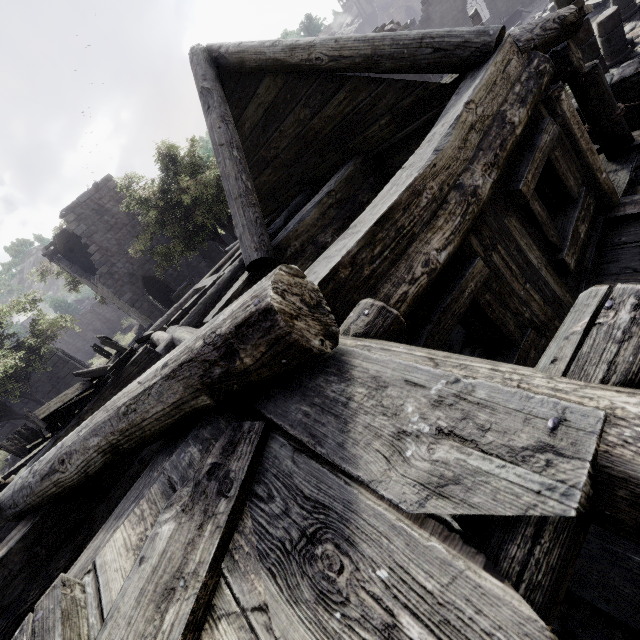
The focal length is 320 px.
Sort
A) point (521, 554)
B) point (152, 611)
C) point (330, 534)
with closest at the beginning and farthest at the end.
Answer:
1. point (521, 554)
2. point (330, 534)
3. point (152, 611)

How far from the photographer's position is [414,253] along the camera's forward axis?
2.74 m

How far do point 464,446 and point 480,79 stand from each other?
405 cm

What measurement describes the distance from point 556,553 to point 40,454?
854cm

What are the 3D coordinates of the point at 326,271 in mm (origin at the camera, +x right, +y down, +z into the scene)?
(48, -358, 2359)

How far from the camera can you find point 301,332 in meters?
1.32

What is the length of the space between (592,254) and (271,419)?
5.20 m

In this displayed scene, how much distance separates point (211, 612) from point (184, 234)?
58.6ft

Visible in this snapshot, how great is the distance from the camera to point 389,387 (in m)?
1.25

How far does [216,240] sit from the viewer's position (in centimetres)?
1877

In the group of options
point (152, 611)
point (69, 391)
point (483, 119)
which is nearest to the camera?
point (152, 611)

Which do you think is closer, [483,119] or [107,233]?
[483,119]

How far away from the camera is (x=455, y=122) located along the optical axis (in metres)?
3.16

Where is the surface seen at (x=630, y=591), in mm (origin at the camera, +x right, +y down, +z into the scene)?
(2342, 2048, 2414)

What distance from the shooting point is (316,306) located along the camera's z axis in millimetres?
1524

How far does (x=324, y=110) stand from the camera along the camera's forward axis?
18.3 feet

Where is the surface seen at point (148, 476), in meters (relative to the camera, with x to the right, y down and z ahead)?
(-1.00, 0.91, 1.87)

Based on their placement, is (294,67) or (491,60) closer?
(491,60)

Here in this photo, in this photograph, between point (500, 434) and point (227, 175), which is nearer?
point (500, 434)

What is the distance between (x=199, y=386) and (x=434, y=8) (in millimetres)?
41442

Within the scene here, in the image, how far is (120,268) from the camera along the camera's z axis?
2125cm

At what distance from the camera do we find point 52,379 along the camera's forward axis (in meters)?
18.9

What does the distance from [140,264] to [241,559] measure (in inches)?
964
